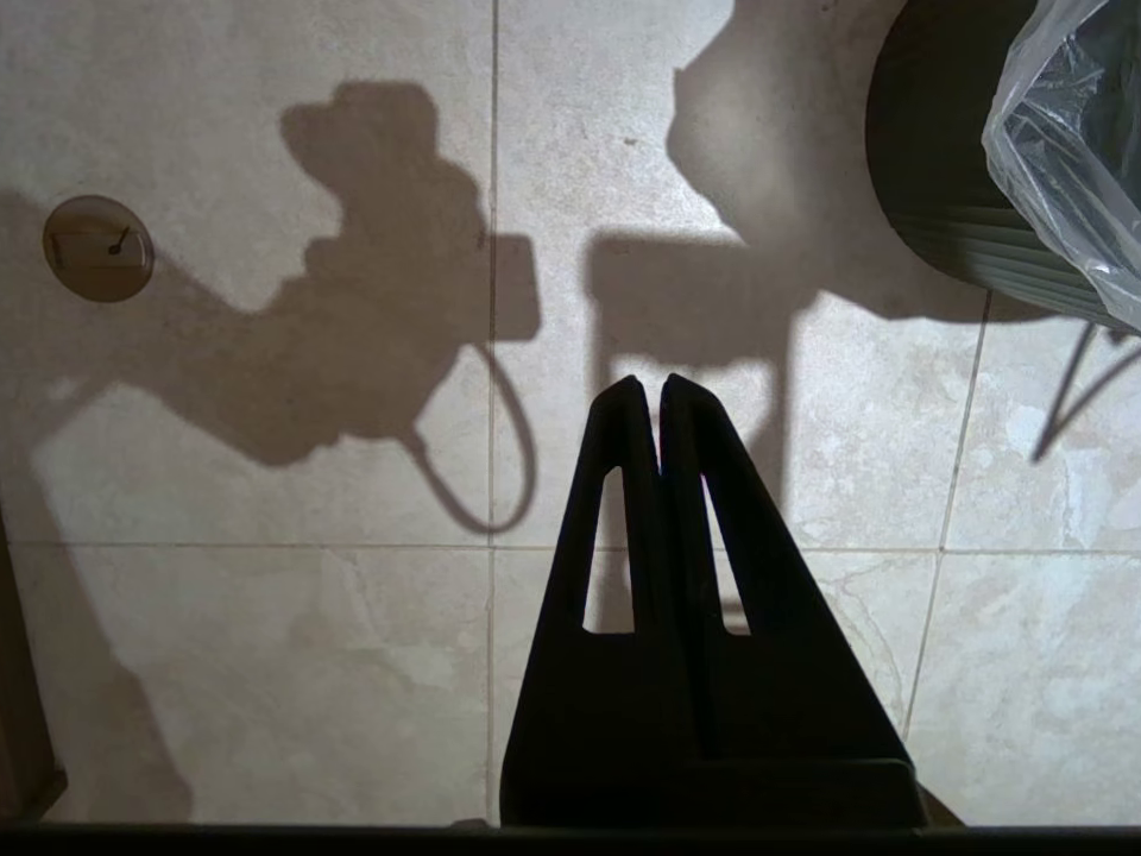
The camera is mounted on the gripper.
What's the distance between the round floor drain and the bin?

Around 17.6 inches.

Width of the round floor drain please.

Around 2.3 inches.

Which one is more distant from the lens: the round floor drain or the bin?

The round floor drain.

